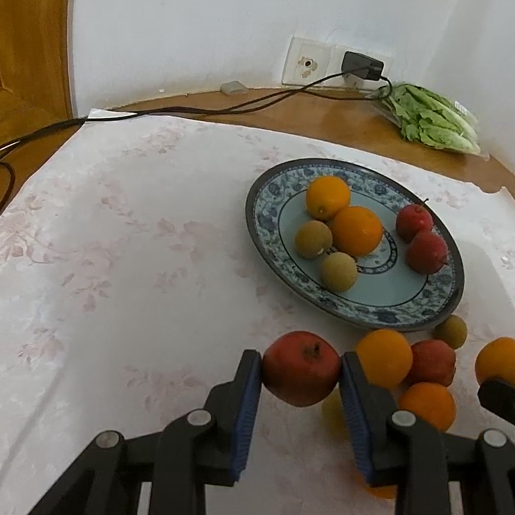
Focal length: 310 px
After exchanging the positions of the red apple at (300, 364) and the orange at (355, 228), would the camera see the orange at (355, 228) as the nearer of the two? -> yes
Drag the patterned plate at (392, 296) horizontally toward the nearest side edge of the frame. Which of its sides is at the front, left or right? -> right
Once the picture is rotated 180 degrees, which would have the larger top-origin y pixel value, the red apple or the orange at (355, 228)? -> the orange
